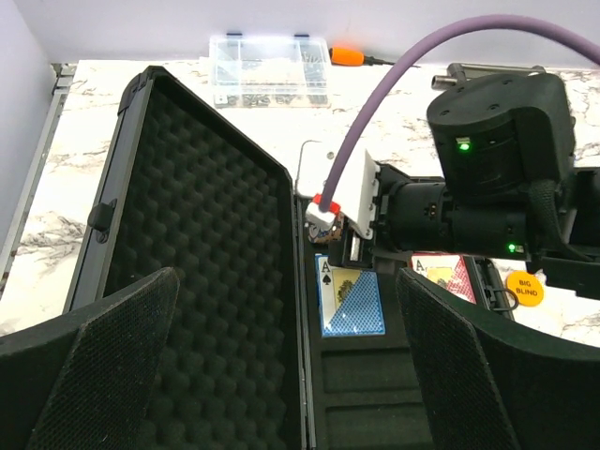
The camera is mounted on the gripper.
Input: Estimate the real-world distance between the box at (x=270, y=64) and the spot at (x=84, y=256). No need to be exact.
Output: Around 0.49 m
Input: How far away from the viewer does the box at (x=270, y=64) sit? No need to be exact.
Output: Around 0.62 m
Input: Is the spot at (x=531, y=373) further away from the camera than the spot at (x=562, y=134)? Return a boolean.
Output: False
Input: What's nearer the camera in this picture, the spot at (x=265, y=104) or the spot at (x=214, y=423)?
Output: The spot at (x=214, y=423)
